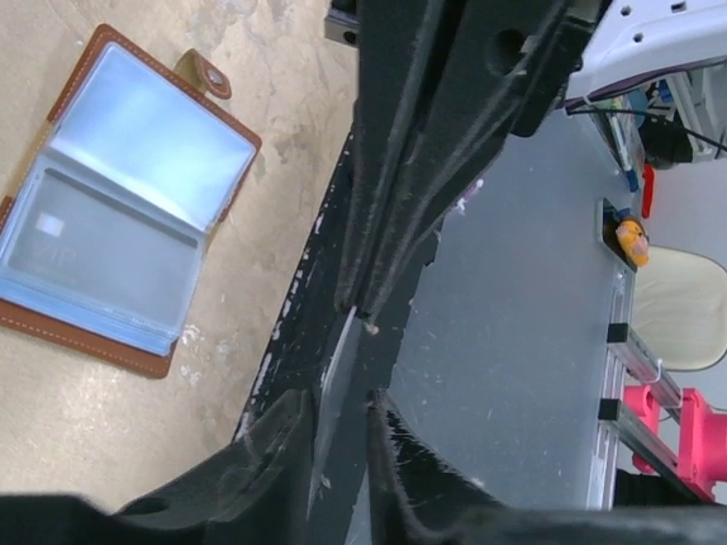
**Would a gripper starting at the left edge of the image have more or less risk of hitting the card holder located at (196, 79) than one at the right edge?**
more

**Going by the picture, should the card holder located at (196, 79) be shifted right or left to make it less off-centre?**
right

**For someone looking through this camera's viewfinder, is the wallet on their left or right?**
left

